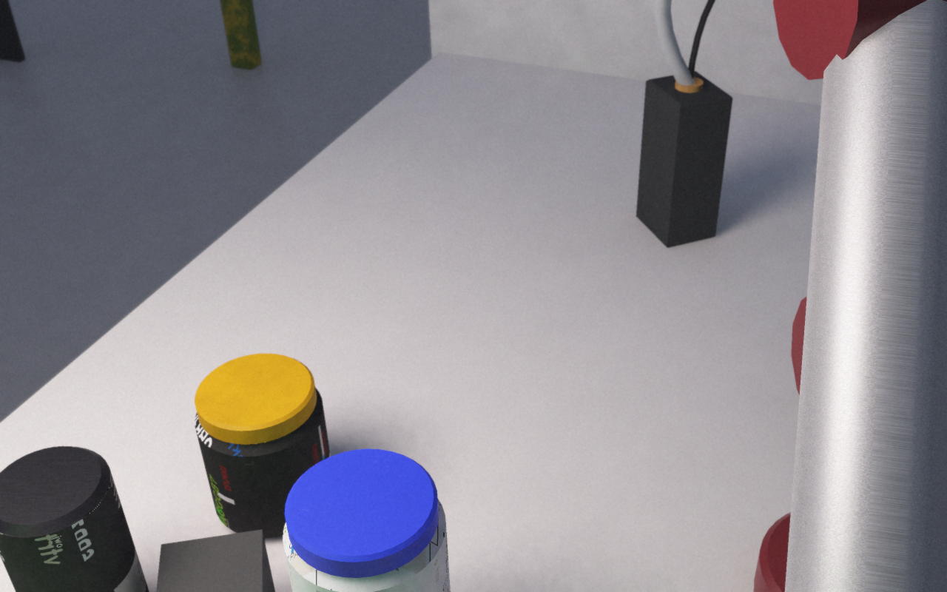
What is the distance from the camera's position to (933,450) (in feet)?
1.283

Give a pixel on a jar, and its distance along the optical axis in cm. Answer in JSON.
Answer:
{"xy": [258, 437], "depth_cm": 61.8}

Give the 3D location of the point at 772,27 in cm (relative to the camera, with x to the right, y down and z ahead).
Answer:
(33.9, -30.4, 116.2)

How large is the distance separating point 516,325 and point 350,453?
0.342 meters

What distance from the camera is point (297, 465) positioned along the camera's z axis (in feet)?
2.098

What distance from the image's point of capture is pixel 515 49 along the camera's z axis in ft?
4.290

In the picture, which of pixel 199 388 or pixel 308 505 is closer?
pixel 308 505

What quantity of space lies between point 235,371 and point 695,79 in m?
0.480

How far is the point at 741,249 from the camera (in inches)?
36.98

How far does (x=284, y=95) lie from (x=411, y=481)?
292.9cm

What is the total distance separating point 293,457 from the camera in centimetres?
63.4

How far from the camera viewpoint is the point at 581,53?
4.177 ft

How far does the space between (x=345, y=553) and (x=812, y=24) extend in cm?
32.7

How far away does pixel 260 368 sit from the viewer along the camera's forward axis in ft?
2.161

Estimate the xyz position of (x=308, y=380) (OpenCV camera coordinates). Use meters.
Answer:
(-0.104, 0.054, 0.648)

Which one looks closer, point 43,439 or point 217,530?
point 217,530

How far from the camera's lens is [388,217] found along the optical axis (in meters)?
1.004

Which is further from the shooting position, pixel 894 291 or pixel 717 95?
pixel 717 95
